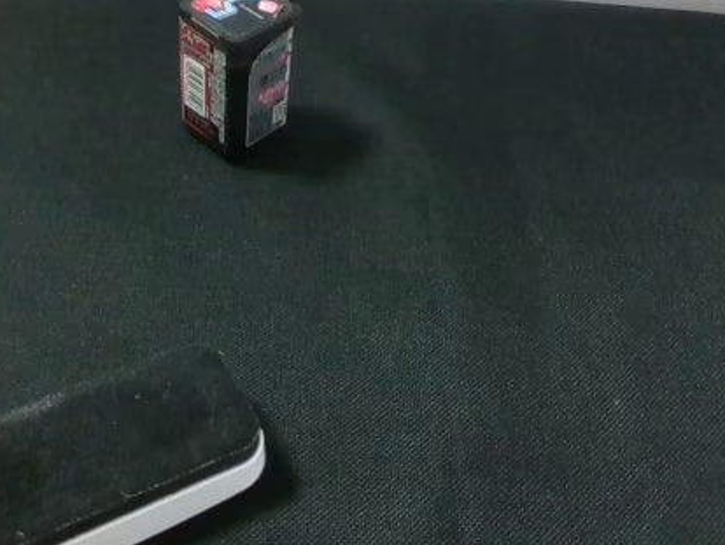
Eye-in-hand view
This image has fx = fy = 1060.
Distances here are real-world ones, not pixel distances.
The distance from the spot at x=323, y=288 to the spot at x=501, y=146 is 5.8 inches.
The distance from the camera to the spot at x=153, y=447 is 15.1 inches.
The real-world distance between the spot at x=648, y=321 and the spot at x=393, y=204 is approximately 5.3 inches.
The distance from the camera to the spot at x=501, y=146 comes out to 22.6 inches.
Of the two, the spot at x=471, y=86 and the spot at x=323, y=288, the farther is the spot at x=471, y=86.
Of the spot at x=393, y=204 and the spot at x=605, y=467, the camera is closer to the spot at x=605, y=467.
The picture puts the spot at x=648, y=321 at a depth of 19.8 inches.
